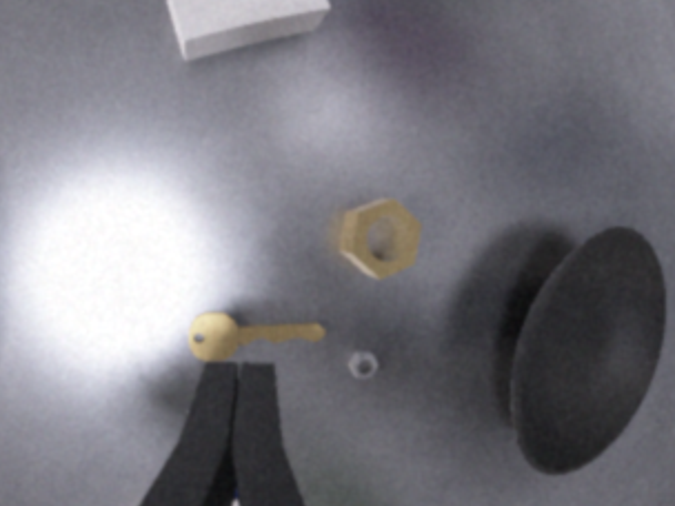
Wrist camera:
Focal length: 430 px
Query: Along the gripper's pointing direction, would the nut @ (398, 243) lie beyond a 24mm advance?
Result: Yep
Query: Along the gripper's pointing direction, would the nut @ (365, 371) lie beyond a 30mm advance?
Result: Yep
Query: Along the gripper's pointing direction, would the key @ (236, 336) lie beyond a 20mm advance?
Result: Yep
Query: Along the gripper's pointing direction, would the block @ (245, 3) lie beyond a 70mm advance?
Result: Nope
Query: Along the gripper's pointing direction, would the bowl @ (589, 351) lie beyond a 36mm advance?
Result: Yep
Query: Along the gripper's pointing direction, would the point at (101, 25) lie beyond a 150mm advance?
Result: Nope
